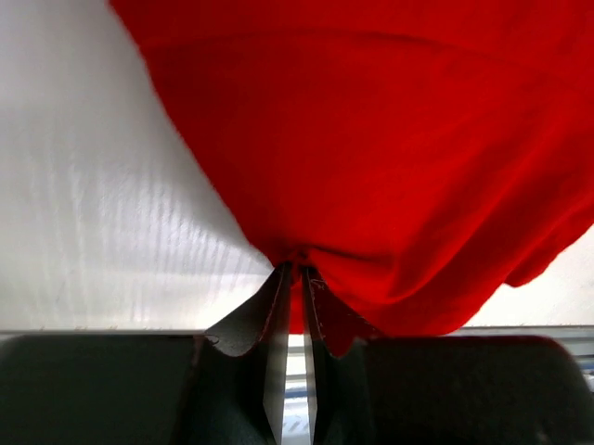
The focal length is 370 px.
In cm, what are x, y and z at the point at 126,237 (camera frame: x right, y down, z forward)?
(-5.8, 0.3, 12.1)

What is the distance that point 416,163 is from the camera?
13.6 centimetres

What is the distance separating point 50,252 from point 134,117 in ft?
0.186

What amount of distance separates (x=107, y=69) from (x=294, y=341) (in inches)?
5.81

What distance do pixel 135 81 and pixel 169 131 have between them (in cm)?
1.6

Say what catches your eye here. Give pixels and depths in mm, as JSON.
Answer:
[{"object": "red cloth", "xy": [371, 139], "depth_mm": 125}]

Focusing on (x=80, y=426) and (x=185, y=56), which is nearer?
(x=80, y=426)

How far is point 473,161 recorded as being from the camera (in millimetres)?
141

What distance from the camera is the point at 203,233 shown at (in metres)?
0.128

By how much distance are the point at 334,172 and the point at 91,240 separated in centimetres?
8.5

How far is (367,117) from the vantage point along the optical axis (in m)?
0.119

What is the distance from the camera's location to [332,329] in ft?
0.263

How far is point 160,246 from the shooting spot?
0.127 m

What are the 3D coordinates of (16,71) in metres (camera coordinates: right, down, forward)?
(-0.065, -0.036, 0.082)

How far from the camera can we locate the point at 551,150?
14.6 centimetres

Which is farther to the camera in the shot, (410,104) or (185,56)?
(410,104)

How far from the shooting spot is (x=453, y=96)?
0.402 feet

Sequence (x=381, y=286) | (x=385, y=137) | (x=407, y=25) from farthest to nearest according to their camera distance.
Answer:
(x=381, y=286) > (x=385, y=137) > (x=407, y=25)
